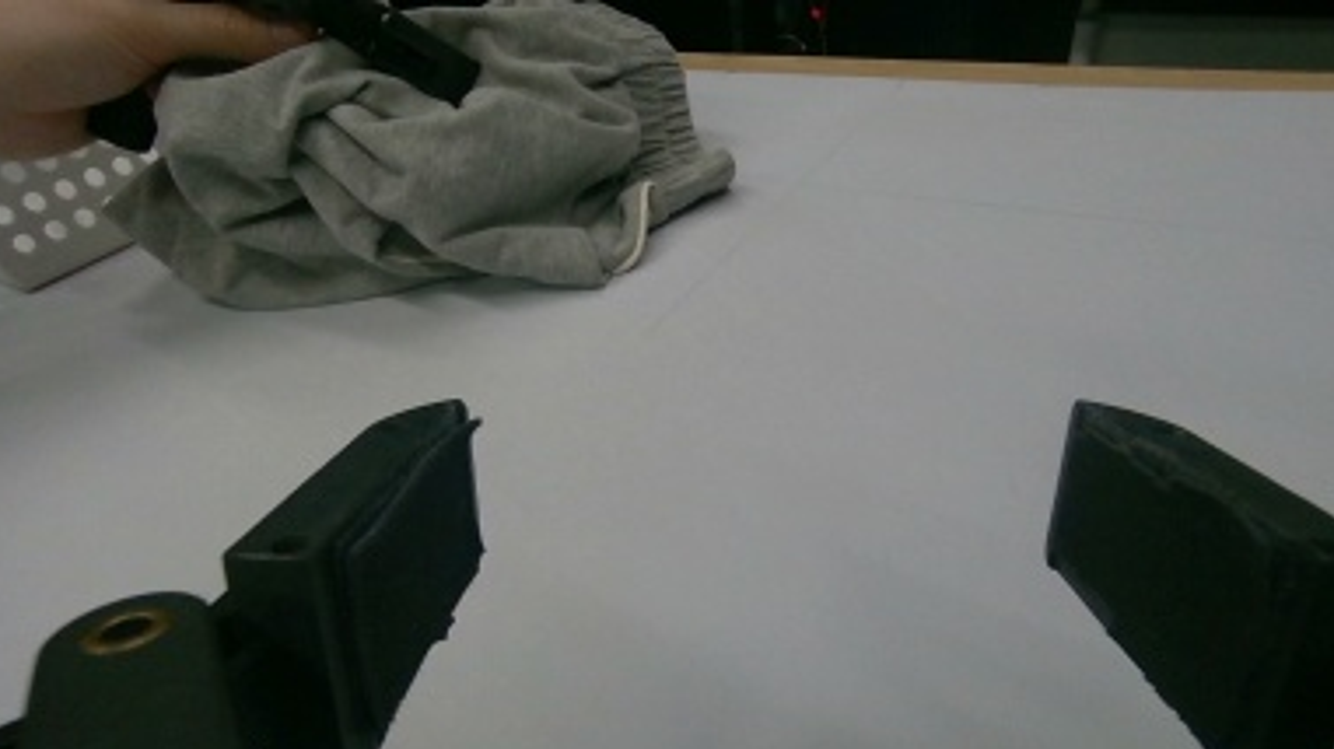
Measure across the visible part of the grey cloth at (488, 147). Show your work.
Actual size ≈ 23.8 cm
Edge pixels: (145, 171), (694, 133)
Apparent size = √((694 − 145)² + (171 − 133)²) = 550 px
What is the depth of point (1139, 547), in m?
0.081
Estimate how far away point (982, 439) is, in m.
0.218
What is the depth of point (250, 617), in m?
0.060
